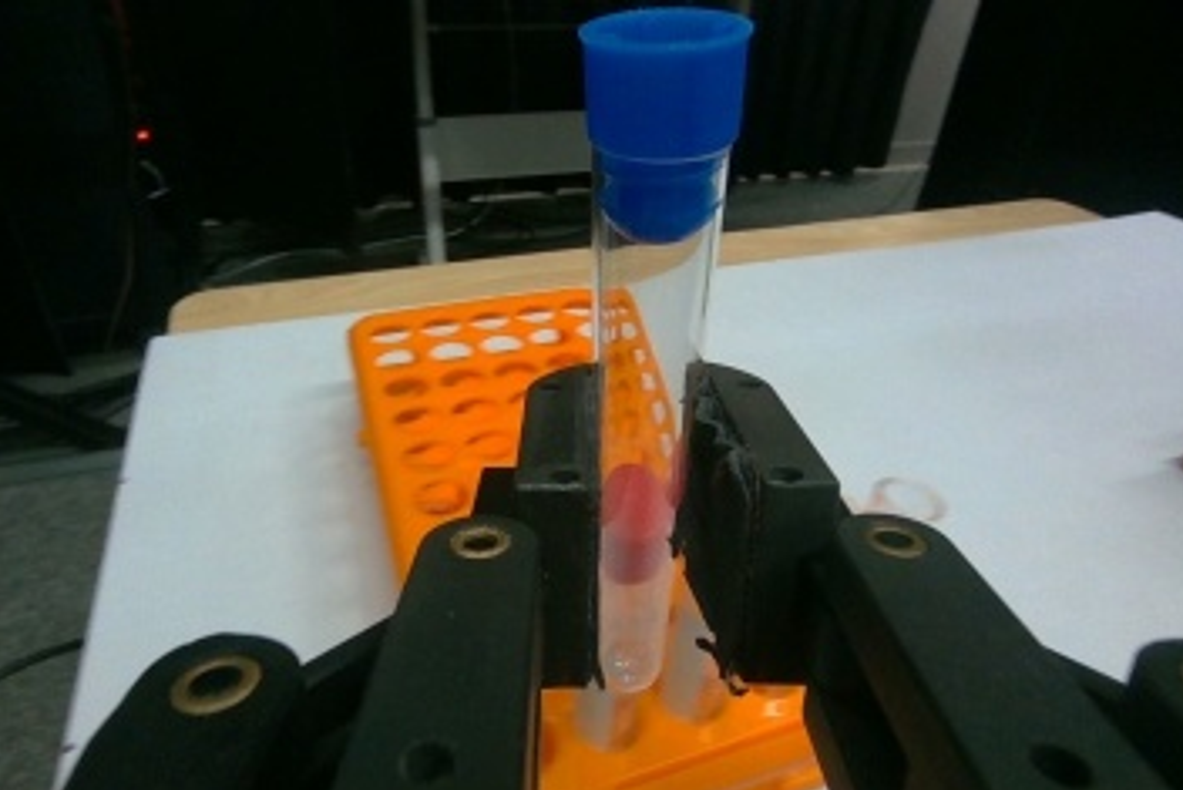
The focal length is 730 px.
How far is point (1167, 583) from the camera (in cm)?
28.6
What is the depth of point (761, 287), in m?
0.49
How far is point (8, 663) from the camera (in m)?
0.97
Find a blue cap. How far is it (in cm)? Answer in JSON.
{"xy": [667, 55], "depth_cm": 5.8}
